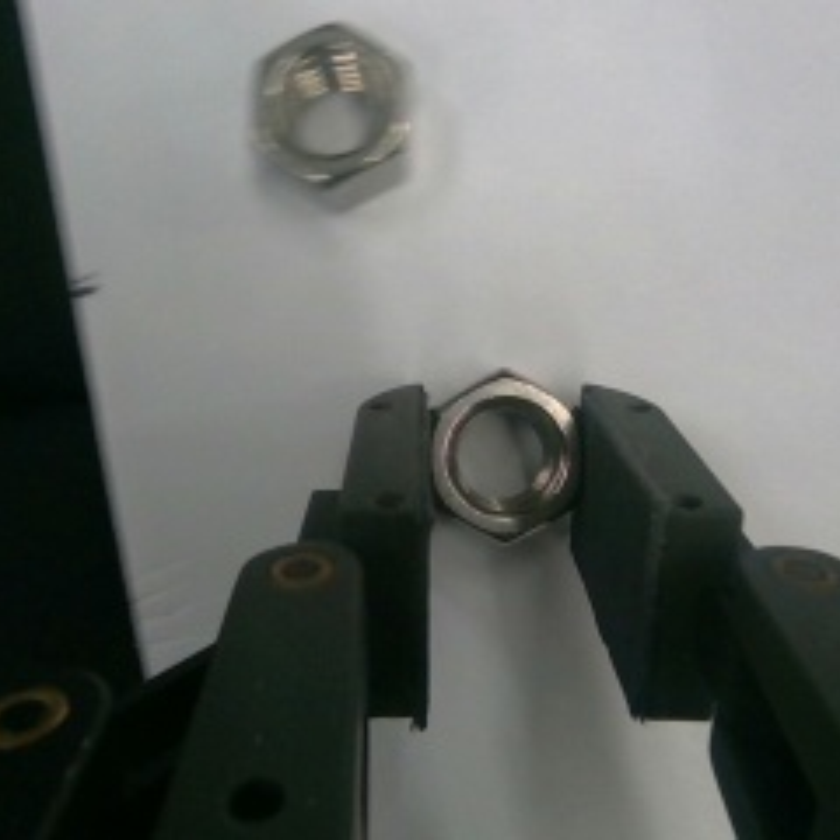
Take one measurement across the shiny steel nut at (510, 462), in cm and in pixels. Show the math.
Physical size ≈ 1.8 cm
Edge pixels: (463, 392), (549, 520)
Apparent size = √((549 - 463)² + (520 - 392)²) = 154 px
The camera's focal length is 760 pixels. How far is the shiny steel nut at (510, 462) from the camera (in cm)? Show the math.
Distance from the camera = focal length × physical size / apparent size = 760 × 1.8 / 154 = 8.9 cm
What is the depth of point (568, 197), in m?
0.11
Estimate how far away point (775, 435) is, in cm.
11.2
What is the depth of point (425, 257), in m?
0.11
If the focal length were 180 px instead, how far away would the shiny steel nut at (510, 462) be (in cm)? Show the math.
Distance from the camera = focal length × physical size / apparent size = 180 × 1.8 / 154 = 2.1 cm
